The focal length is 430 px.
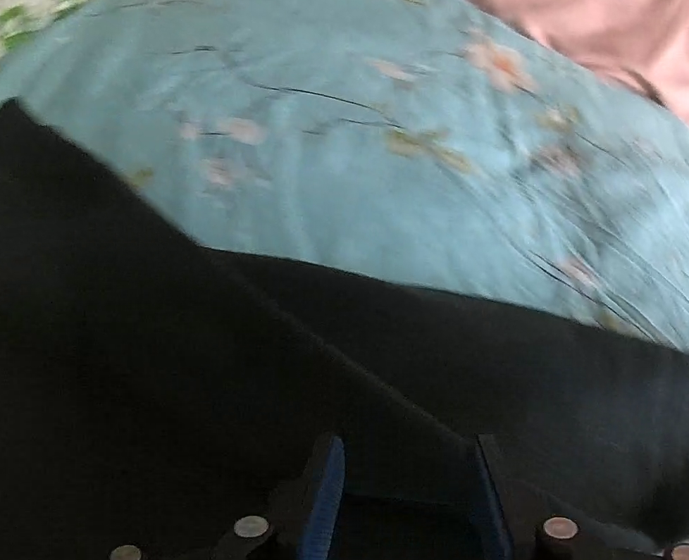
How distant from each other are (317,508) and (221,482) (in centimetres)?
8.0

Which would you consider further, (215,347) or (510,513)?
(215,347)

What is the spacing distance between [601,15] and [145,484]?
0.729 meters

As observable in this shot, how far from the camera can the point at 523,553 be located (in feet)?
0.207

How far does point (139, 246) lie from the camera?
17.8 centimetres

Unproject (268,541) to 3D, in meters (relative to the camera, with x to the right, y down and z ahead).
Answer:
(-0.016, 0.048, 0.070)

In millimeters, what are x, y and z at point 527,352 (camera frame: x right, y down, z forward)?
(96, 37, 212)

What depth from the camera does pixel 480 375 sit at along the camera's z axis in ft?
0.647

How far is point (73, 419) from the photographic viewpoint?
0.144 m

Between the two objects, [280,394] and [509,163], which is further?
[509,163]

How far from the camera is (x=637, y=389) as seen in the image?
0.217 meters

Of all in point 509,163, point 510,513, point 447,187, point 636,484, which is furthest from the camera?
point 509,163

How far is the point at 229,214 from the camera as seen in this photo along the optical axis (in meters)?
0.232

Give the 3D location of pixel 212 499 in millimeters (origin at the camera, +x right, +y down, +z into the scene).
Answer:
(-52, 79, 141)

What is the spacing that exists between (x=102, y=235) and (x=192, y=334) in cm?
6.9

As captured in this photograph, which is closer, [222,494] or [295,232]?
[222,494]

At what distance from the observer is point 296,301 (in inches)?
7.80

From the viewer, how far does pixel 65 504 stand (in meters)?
0.123

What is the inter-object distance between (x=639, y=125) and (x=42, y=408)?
703 mm

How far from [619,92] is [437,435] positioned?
0.639 m

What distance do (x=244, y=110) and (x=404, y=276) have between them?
161mm

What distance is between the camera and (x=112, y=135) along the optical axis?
0.240 m

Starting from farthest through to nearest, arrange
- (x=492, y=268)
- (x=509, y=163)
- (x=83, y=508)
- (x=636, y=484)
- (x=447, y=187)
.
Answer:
(x=509, y=163)
(x=447, y=187)
(x=492, y=268)
(x=636, y=484)
(x=83, y=508)
